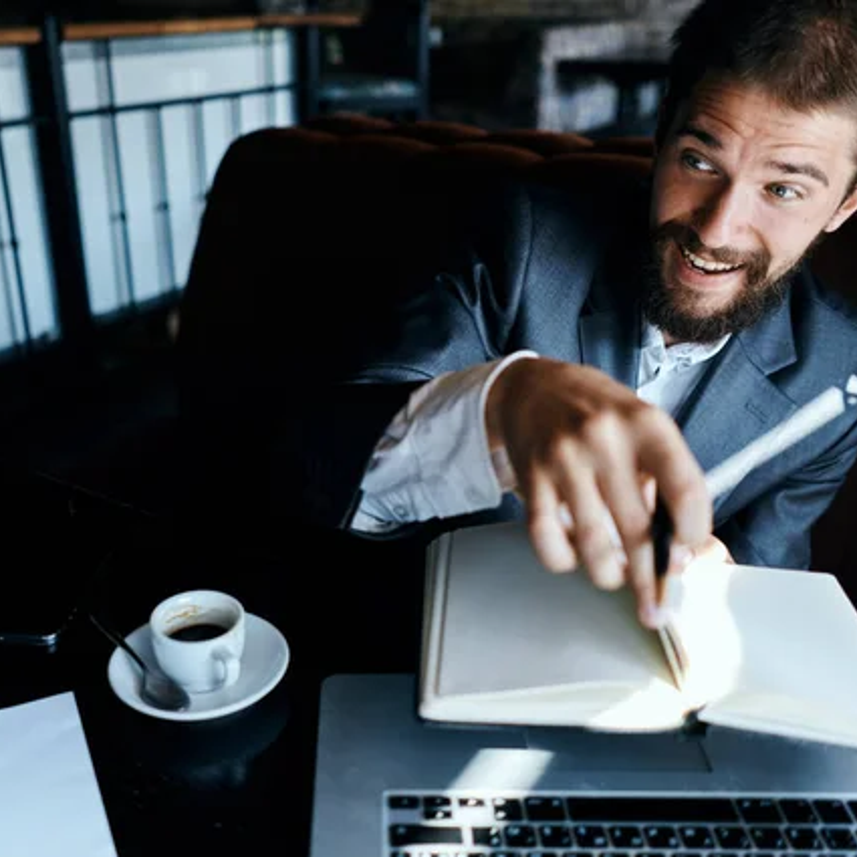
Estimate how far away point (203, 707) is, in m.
0.831
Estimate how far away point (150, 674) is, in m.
0.808
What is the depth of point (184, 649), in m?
0.819
